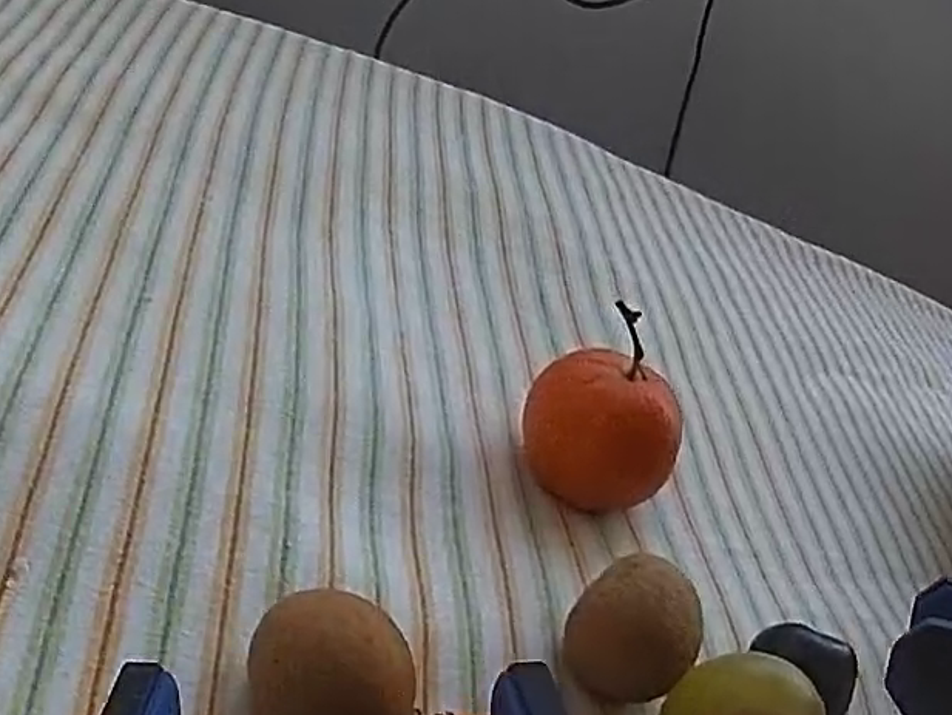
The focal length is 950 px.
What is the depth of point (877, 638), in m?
0.21
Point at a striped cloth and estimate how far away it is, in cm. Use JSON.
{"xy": [119, 314], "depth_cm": 20.3}
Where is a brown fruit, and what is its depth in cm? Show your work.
Pixel: (334, 669)
Edge pixels: (249, 680), (415, 680)
Size in pixels = 415 - 249 = 166 px
Physical size ≈ 2.5 cm
Depth = focal length · physical size / size in pixels = 950 · 2.5 / 166 = 14.3 cm
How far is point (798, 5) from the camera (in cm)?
50.6
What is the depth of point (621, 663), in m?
0.16
